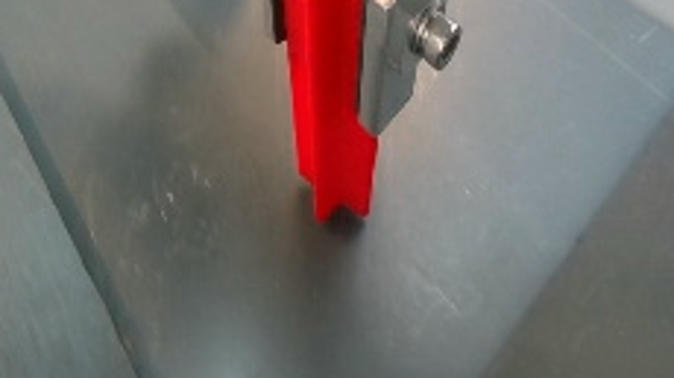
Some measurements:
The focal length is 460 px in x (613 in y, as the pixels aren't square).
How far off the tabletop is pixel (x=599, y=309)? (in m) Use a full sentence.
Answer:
Relative to the tabletop, the height of pixel (x=599, y=309) is 0.026 m.
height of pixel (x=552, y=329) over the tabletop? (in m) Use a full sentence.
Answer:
Pixel (x=552, y=329) is 0.018 m above the tabletop.
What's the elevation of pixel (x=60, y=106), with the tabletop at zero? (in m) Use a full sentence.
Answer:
Pixel (x=60, y=106) is 0.000 m above the tabletop.
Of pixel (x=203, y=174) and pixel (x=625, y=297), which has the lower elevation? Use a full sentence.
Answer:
The one that's lower is pixel (x=203, y=174).
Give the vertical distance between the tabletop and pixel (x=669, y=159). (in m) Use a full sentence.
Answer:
Relative to the tabletop, the height of pixel (x=669, y=159) is 0.019 m.
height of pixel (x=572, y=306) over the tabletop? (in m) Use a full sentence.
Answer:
Pixel (x=572, y=306) is 0.019 m above the tabletop.
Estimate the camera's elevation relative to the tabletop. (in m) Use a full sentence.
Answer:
The lens's height over the tabletop is 0.184 m.
